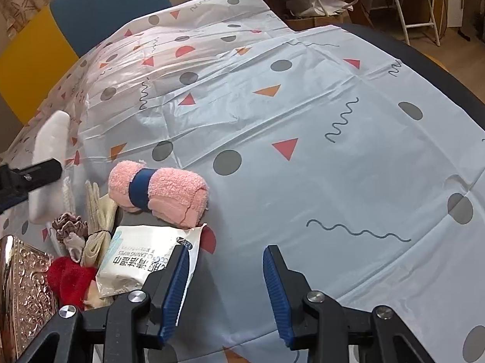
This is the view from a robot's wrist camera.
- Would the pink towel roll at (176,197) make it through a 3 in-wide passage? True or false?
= true
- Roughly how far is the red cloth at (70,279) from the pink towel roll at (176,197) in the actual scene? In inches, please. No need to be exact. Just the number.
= 6
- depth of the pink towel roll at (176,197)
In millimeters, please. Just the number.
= 204
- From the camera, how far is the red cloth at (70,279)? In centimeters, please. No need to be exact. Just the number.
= 20
